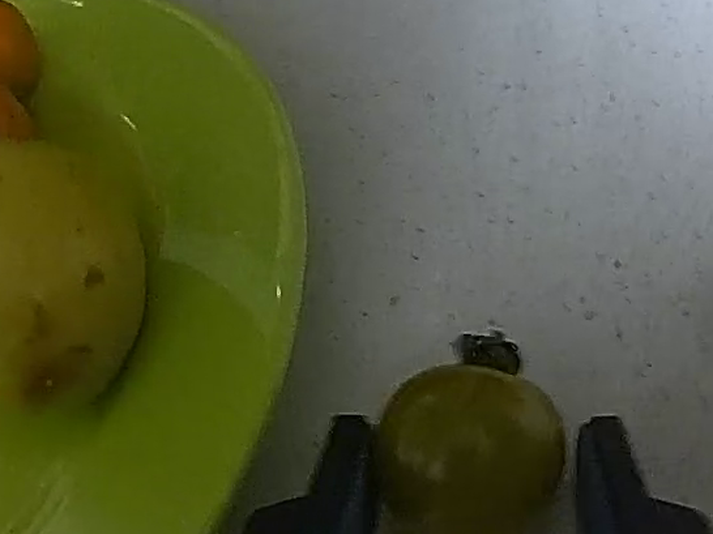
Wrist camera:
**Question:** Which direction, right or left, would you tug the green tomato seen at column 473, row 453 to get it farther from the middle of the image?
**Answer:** right

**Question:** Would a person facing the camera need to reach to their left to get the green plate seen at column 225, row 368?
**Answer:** no

